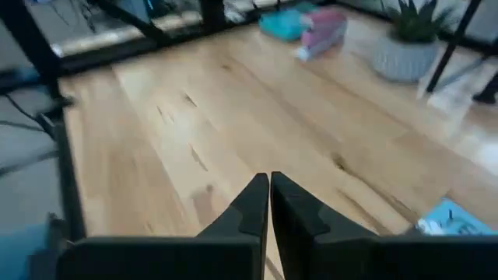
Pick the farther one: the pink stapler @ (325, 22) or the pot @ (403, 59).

pink stapler

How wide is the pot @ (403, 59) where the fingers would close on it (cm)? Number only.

6.1

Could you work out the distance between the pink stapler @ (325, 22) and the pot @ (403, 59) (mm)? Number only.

169

